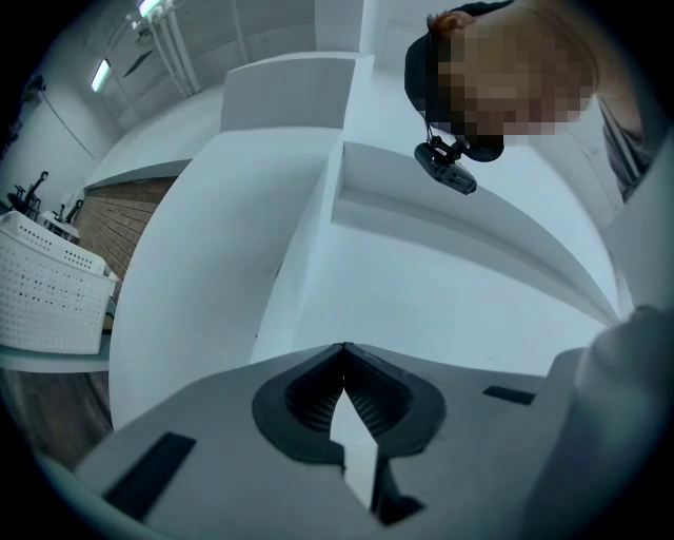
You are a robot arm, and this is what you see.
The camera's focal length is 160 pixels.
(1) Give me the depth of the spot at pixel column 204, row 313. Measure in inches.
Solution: Roughly 6.8 inches
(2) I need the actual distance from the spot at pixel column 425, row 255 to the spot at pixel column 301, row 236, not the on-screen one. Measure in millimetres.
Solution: Roughly 352 millimetres
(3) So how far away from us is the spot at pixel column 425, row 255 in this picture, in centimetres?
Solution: Roughly 41.7 centimetres
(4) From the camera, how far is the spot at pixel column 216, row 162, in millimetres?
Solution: Roughly 271 millimetres
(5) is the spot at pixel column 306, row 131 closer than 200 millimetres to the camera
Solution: No
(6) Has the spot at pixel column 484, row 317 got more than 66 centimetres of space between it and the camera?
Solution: No
